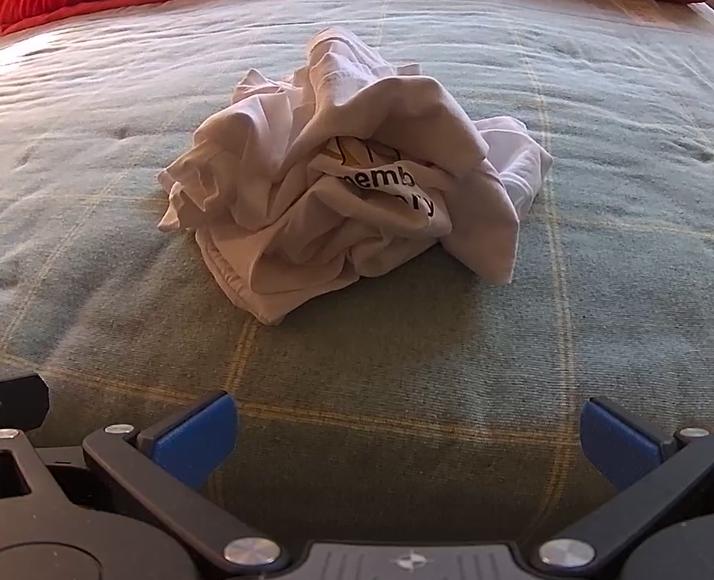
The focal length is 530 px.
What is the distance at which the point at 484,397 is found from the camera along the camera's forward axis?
0.785 feet

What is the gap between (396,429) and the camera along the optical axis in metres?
0.23

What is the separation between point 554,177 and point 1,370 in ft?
1.24

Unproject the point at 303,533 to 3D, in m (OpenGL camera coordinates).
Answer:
(-0.026, -0.111, -0.227)

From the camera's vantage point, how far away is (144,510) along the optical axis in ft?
0.23

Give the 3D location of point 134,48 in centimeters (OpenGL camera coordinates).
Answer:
(-32.5, 33.8, -65.7)

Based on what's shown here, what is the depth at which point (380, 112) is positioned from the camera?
0.813 ft

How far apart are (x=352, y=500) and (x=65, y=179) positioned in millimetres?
347

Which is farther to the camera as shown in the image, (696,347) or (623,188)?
(623,188)

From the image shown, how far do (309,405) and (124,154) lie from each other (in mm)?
294

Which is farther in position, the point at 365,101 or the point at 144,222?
the point at 144,222

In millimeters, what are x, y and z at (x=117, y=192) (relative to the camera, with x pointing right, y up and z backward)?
(-180, 71, -367)

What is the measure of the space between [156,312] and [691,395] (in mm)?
286

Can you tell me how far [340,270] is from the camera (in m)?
0.27

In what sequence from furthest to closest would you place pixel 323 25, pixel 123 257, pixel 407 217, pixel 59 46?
pixel 59 46 → pixel 323 25 → pixel 123 257 → pixel 407 217

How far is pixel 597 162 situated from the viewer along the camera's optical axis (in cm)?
35.7

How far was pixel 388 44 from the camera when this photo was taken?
0.55 metres

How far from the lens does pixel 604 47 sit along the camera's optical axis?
0.55 m

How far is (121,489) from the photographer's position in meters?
0.07

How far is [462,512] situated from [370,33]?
0.54m

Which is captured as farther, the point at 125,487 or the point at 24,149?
the point at 24,149

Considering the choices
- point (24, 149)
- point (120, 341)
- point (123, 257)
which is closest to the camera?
point (120, 341)

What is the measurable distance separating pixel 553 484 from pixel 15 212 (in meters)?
0.42
